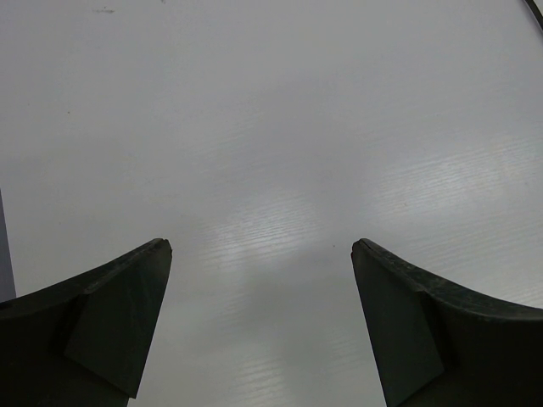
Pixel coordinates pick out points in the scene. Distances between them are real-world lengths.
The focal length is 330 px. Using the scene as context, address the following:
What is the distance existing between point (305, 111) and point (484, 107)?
15.1 cm

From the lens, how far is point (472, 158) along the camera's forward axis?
0.272 metres

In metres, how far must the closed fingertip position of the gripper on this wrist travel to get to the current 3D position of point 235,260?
0.129

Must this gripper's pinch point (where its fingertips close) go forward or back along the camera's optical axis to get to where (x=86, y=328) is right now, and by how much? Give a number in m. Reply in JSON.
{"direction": "back", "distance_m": 0.065}

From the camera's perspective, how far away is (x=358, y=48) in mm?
290

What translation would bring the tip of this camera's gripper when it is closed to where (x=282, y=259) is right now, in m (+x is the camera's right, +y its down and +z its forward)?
(0.012, 0.025, 0.121)

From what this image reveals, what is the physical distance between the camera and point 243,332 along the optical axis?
265 millimetres

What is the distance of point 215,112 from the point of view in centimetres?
29.1

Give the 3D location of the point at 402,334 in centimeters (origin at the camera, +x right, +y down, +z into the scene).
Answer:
(3.7, 3.6, 9.5)

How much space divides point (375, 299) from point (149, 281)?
8.5 centimetres

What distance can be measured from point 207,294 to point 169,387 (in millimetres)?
79

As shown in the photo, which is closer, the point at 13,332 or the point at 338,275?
the point at 13,332

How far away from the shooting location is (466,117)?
27.6 cm

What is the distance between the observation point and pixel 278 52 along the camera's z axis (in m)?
0.294

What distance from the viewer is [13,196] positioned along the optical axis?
0.960ft

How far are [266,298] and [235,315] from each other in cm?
2.9

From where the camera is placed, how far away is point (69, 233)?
0.934 ft

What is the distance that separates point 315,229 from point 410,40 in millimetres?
186

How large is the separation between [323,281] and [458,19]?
0.842 feet

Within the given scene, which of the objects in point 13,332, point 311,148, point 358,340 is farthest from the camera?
point 311,148

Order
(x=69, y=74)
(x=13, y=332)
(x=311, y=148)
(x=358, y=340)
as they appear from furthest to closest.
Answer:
(x=69, y=74)
(x=311, y=148)
(x=358, y=340)
(x=13, y=332)

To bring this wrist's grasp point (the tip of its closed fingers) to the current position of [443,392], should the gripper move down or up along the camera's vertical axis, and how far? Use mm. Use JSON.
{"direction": "down", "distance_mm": 26}

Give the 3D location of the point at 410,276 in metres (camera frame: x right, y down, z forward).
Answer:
(0.040, 0.020, 0.097)

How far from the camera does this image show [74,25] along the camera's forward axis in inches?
12.24

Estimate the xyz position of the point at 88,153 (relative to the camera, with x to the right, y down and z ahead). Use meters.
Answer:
(-0.165, -0.048, 0.293)

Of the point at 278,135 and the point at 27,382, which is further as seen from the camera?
the point at 278,135

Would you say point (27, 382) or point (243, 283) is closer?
point (27, 382)
